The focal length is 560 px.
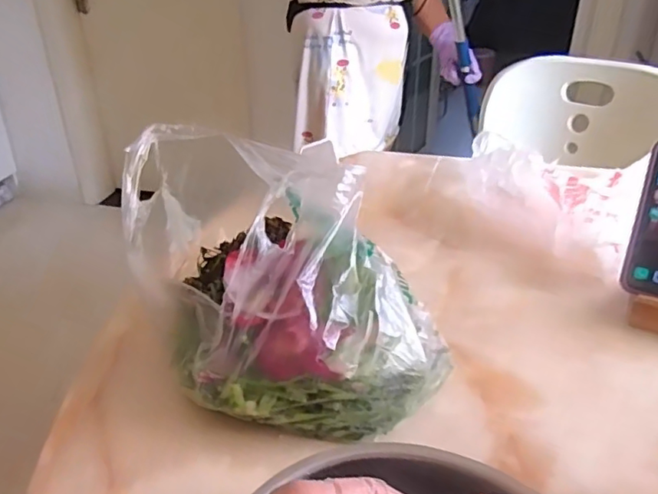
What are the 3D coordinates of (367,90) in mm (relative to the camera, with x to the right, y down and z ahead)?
(92, -399, 1454)

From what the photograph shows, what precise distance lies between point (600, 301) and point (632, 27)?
1.461m

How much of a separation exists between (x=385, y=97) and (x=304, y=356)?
1.181 meters

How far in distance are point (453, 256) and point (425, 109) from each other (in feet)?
7.307

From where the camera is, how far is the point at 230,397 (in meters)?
0.464

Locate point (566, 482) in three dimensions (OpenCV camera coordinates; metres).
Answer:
(0.178, 0.180, 0.464)

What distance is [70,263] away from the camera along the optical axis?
86.66 inches

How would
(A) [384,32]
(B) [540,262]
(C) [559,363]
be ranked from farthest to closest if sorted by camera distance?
(A) [384,32] → (B) [540,262] → (C) [559,363]

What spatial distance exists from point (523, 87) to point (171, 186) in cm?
100.7

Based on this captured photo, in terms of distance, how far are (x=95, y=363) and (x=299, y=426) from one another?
0.226m

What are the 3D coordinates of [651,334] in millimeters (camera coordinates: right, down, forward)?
(318, 86, 616)

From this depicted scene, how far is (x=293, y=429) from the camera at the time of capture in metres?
0.494

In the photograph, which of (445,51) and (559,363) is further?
(445,51)

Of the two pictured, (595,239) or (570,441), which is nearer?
(570,441)

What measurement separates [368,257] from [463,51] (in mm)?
1119

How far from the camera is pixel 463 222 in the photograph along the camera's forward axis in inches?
32.09

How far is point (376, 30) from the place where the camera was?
1.391 meters

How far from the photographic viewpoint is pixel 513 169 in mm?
726

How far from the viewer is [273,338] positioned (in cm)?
47.7

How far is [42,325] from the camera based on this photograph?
7.001 feet

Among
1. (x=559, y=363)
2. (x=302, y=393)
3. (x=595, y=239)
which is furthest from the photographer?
(x=595, y=239)

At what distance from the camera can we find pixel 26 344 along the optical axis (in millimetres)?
2098

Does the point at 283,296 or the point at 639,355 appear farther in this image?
the point at 639,355
